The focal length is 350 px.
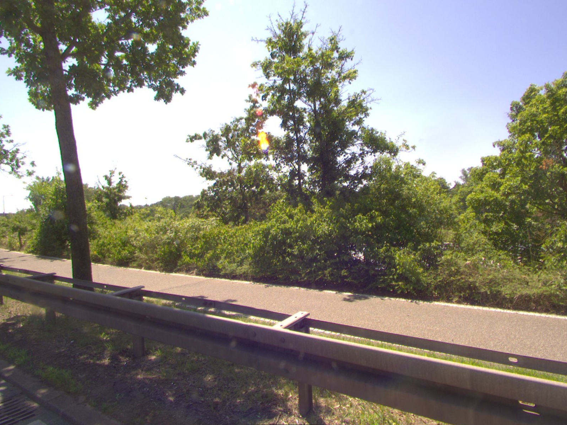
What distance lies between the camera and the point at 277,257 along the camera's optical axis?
741 cm

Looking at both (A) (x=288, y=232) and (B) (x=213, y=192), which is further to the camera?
(B) (x=213, y=192)

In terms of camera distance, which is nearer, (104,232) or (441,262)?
(441,262)

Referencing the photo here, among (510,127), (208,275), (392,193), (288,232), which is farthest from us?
(510,127)

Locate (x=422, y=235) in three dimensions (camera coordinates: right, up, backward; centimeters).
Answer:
(277, -44, -693)

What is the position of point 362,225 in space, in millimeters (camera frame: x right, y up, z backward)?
(1414, -222, -6241)

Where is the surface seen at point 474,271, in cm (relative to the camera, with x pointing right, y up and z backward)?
(292, -87, -530)

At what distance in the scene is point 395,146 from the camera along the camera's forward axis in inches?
333

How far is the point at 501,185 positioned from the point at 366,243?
344 cm

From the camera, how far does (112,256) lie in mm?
10250

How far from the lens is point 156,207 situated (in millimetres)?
12509

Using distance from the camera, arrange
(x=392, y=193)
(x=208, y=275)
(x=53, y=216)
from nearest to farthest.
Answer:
(x=392, y=193), (x=208, y=275), (x=53, y=216)

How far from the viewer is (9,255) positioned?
13613mm

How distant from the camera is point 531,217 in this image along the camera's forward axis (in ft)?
25.3

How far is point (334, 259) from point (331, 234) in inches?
20.7

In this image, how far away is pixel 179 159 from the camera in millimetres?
16384

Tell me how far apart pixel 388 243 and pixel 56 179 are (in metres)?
12.6

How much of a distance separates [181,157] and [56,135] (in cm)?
1139

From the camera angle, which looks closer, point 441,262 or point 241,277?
point 441,262

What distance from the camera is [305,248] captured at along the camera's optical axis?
663 centimetres

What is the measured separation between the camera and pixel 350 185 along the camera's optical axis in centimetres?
941

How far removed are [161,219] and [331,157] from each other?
5.56 m

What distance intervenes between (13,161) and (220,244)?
37.2 ft
